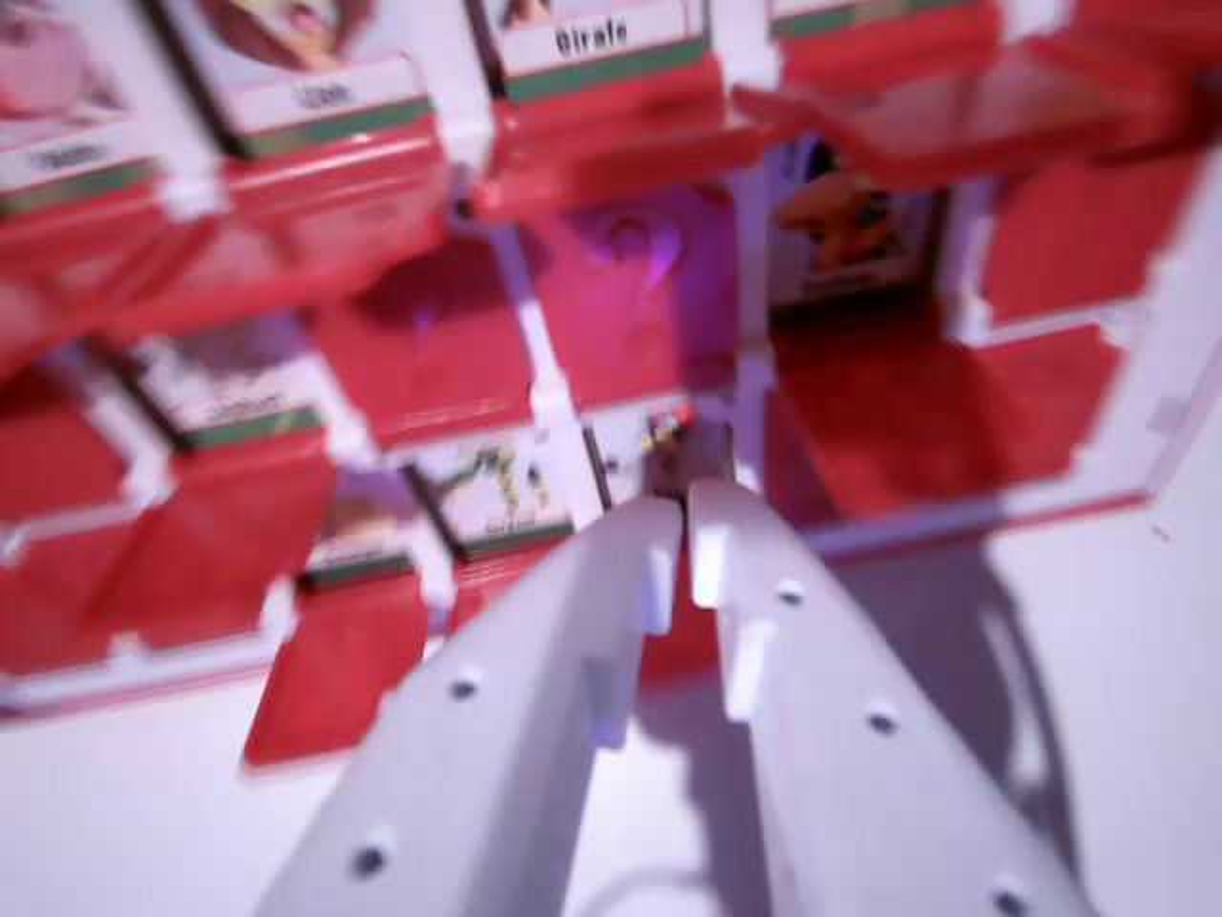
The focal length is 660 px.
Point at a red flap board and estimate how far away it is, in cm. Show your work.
Location: (358, 640)
Endpoints: (312, 756), (377, 579)
Apparent size = √((377 - 312)² + (756 - 579)²) = 189 px
Actual size ≈ 3.4 cm
Distance from the camera = focal length × actual size / apparent size = 660 × 3.4 / 189 = 11.9 cm
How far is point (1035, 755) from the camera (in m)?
0.140
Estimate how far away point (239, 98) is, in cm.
7.4
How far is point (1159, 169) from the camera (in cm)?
8.6
